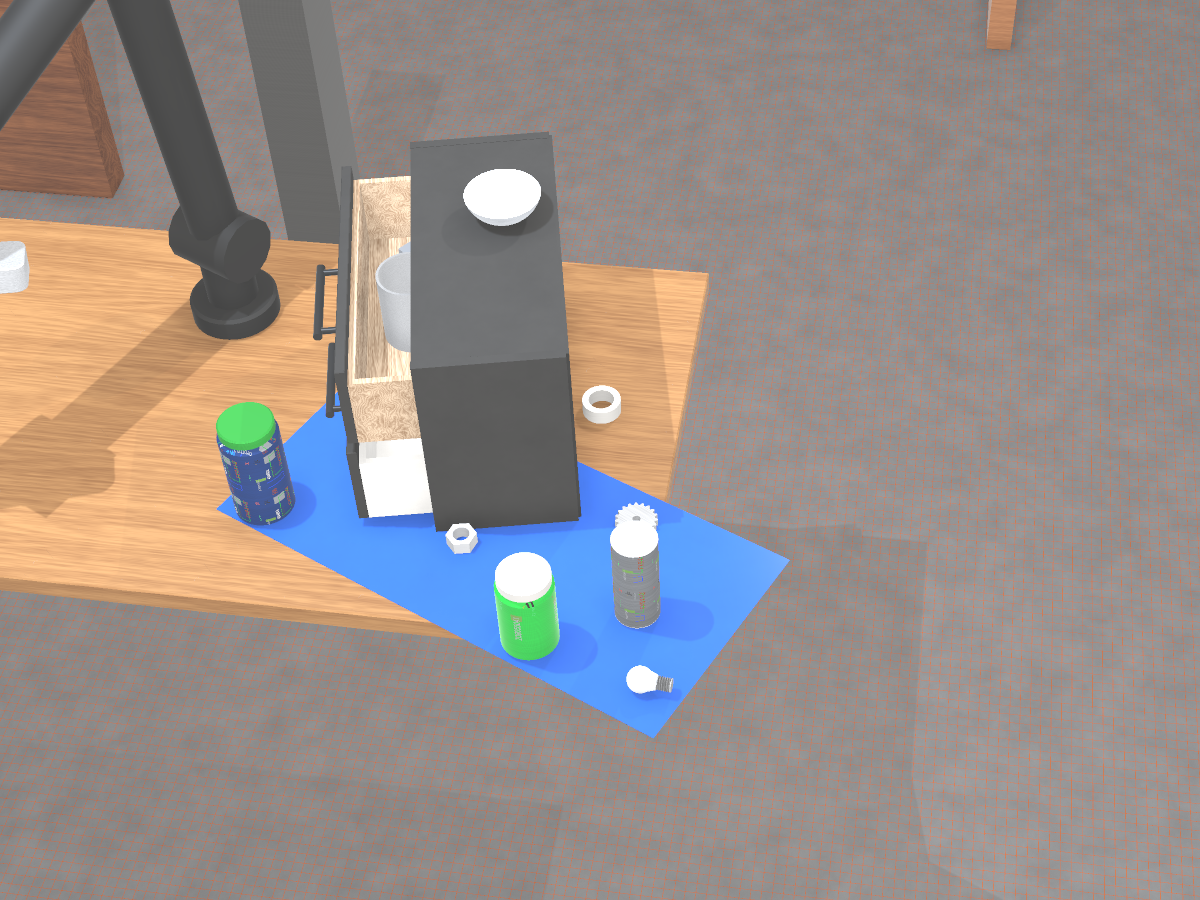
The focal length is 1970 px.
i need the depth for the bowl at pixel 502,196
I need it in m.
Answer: About 2.34 metres.
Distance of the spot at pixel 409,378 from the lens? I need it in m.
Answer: 2.20 metres.
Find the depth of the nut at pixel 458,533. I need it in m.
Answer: I'd say 2.34 metres.
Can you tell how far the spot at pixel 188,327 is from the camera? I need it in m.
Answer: Its depth is about 2.62 metres.
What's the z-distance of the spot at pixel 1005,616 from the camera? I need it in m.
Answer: 3.23 metres from the camera.
